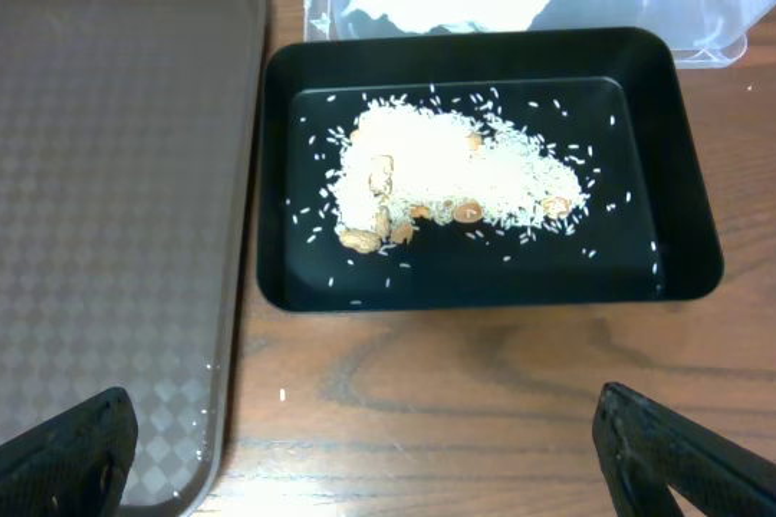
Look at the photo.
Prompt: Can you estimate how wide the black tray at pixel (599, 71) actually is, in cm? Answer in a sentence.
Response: The breadth of the black tray at pixel (599, 71) is about 18.1 centimetres.

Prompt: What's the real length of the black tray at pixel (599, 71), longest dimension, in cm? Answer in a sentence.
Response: The span of the black tray at pixel (599, 71) along its longest direction is 27.3 centimetres.

